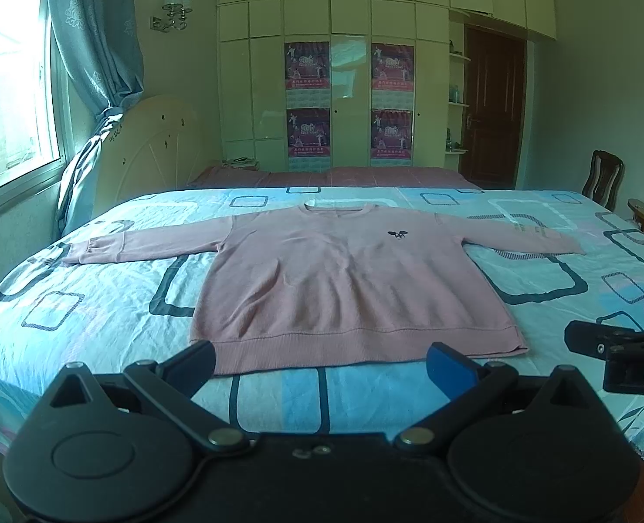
> Which lies at a shorter distance from the camera: point (127, 487) or point (206, 107)?
Point (127, 487).
> Roughly how far is point (174, 141) from point (516, 262) in the actual scene? A rough figure will do.
Around 1.8 m.
> Measured from the camera, is point (157, 187) farther than point (313, 9)? Answer yes or no.
No.
> What's the distance from my viewpoint to point (507, 83)? A rough figure will do.
Around 2.8 m.
> Point (516, 262): less than 1 m from camera? Answer yes or no.
Yes.
